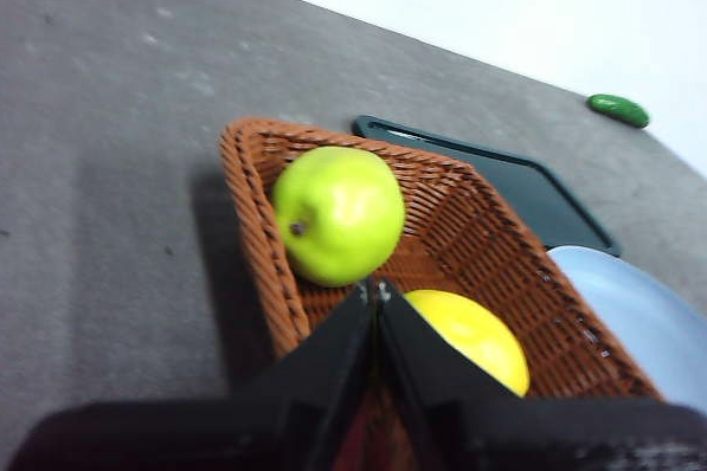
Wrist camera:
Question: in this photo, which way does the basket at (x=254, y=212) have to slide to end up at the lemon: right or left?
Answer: right

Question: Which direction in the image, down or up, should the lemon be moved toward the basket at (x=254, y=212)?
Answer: up

